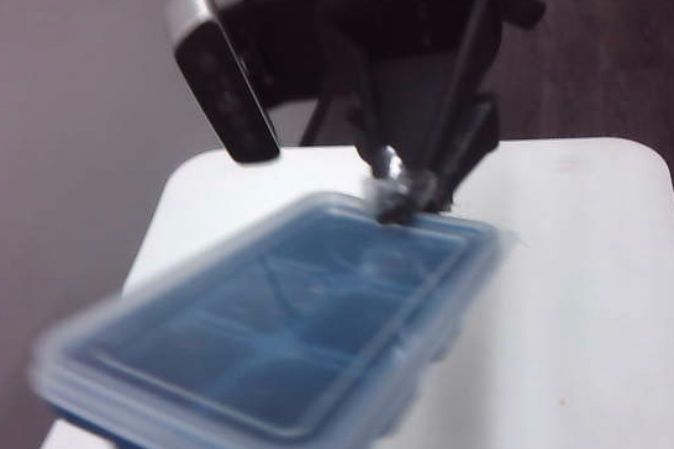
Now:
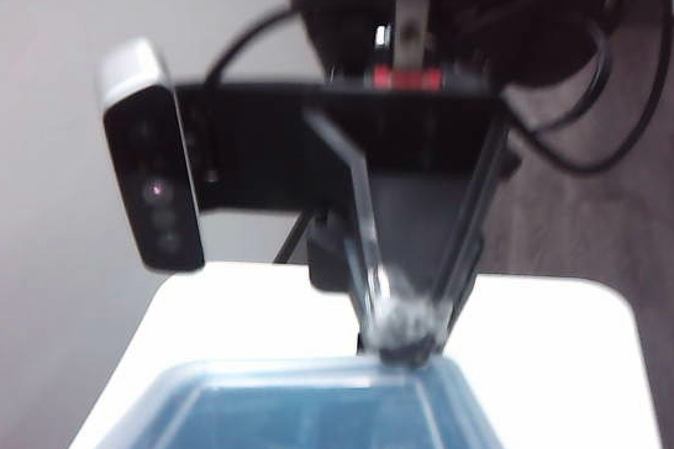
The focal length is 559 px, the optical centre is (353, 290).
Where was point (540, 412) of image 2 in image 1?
[567, 274]
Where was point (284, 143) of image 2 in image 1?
moved
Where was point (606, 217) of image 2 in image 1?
[644, 85]
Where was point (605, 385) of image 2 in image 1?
[638, 241]
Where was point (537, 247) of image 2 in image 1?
[569, 124]
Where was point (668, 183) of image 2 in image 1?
out of view
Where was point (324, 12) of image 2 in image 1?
moved
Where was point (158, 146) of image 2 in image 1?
moved
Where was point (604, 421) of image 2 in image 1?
[635, 277]
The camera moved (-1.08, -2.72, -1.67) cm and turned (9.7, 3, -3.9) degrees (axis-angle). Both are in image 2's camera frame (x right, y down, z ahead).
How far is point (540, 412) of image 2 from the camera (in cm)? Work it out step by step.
In image 1: (567, 274)
Lens distortion: small
Corrected for the turn = (567, 274) rotated by (-9.7, -3, 3.9) degrees = (534, 382)
Shift in y = 382 - 412 = -30 px
Pixels from centre = 382 - 290 = 92 px
Depth = (focal length * move down - pixels from centre * move ahead) / shift = (559 * (-2.72) - 92 * (-1.67)) / (-30) = (-1520.48 - (-153.64)) / (-30) = -1366.84 / (-30) = 45.6 cm
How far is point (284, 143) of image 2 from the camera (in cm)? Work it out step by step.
In image 1: it moved, so can't triangulate
Depth: about 20.3 cm
